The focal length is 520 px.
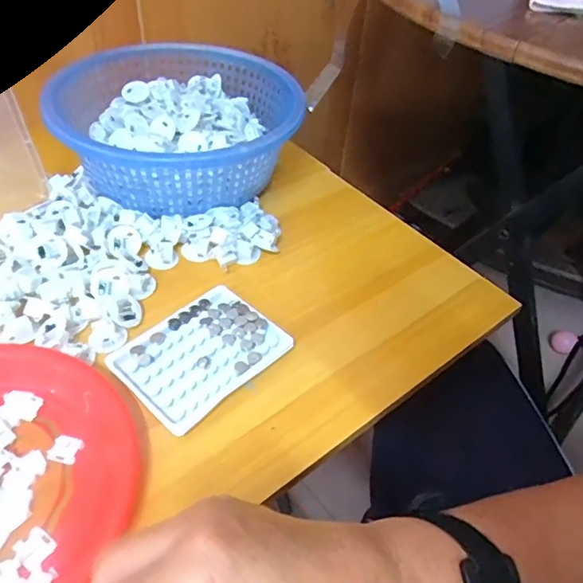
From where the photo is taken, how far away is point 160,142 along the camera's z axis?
0.565m

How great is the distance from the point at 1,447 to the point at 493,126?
2.118ft

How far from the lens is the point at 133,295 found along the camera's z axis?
482mm

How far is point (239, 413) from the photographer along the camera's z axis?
412mm

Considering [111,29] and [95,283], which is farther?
[111,29]

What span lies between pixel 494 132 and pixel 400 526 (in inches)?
22.83

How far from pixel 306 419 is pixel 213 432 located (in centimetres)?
7.5

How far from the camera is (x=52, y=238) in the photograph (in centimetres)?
49.0

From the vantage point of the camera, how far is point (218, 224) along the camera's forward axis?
0.543m

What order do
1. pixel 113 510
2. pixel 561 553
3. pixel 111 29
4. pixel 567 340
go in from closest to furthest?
pixel 561 553
pixel 113 510
pixel 111 29
pixel 567 340

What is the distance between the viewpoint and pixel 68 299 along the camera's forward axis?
46.9cm

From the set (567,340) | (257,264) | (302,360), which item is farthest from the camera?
(567,340)

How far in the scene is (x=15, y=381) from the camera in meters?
0.415

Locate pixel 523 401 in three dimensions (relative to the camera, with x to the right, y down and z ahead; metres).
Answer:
(0.242, 0.114, 0.542)

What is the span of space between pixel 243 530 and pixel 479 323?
0.366 metres

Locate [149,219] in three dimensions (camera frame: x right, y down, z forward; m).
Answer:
(-0.148, -0.075, 0.542)

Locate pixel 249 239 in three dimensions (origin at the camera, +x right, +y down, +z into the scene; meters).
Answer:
(-0.043, -0.054, 0.537)

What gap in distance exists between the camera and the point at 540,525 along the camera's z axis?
11.00 inches

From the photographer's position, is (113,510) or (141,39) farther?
(141,39)

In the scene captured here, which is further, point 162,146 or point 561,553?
point 162,146

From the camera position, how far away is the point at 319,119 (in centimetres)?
108.4

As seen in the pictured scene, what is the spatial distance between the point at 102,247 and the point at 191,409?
21.0 cm

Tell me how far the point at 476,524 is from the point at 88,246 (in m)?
0.420
